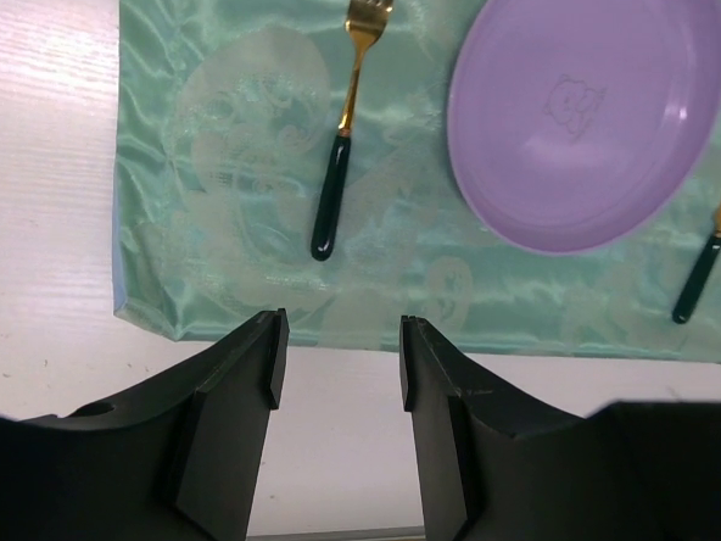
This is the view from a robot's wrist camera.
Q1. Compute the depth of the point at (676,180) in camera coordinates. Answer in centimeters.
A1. 34 cm.

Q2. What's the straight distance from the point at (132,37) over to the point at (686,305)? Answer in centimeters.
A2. 46 cm.

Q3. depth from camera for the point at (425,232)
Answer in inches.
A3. 13 in.

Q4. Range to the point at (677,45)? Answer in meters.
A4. 0.32 m.

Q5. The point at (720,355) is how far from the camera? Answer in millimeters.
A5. 440 mm.

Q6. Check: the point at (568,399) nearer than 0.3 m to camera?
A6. No.

